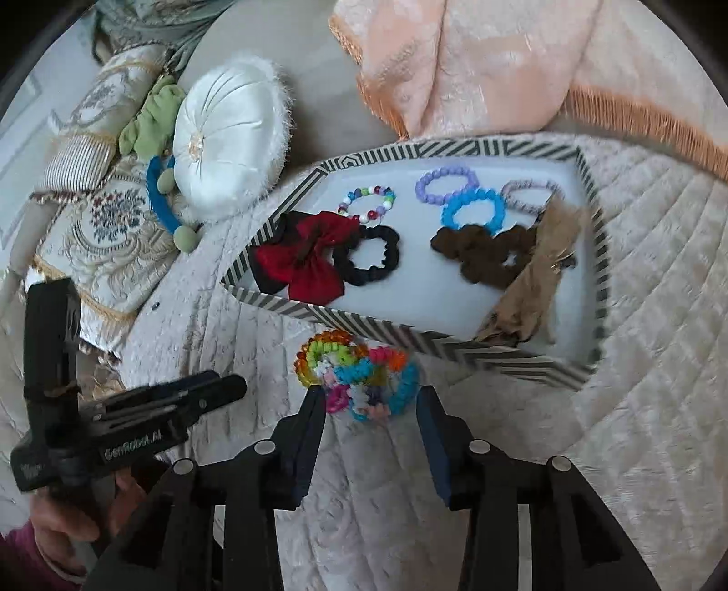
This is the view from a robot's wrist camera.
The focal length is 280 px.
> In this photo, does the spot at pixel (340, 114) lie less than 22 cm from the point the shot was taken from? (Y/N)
N
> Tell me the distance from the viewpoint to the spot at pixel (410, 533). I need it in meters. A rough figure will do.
The spot at pixel (410, 533) sits about 0.11 m away.
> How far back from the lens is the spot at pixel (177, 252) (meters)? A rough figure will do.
About 0.58 m from the camera.
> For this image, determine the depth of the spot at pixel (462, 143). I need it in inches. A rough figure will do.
9 in or so.
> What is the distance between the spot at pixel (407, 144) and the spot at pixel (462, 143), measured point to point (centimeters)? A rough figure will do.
It's about 7 cm.
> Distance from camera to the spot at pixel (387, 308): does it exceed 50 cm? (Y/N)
N
